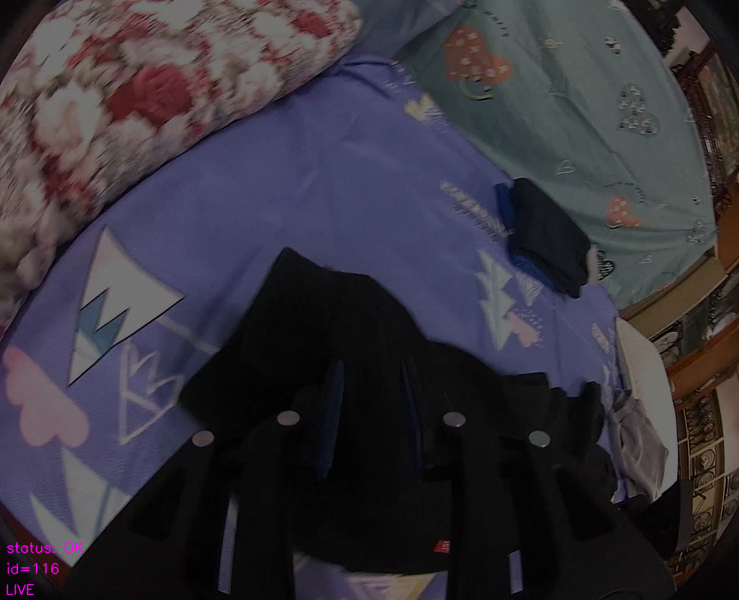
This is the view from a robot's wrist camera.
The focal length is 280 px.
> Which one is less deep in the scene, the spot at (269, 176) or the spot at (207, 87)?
The spot at (207, 87).
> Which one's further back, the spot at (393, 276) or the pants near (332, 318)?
The spot at (393, 276).
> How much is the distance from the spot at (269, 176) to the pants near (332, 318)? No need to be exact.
176 mm.
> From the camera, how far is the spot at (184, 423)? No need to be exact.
132 mm.
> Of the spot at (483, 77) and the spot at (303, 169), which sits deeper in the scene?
The spot at (483, 77).
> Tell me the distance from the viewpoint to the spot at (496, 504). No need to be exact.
47 mm.
